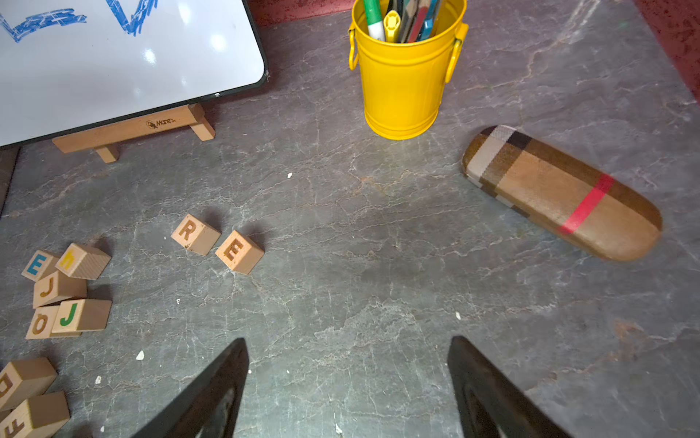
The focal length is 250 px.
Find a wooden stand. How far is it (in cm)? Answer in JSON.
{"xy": [132, 130], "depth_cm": 30.8}
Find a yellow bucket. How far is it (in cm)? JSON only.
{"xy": [401, 83], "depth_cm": 23.0}
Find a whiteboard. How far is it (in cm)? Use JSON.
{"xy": [113, 68], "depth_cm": 28.3}
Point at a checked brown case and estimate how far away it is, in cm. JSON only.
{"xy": [560, 193], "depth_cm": 21.4}
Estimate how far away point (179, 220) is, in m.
0.312
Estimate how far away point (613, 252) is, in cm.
20.0
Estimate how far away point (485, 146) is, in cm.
24.5
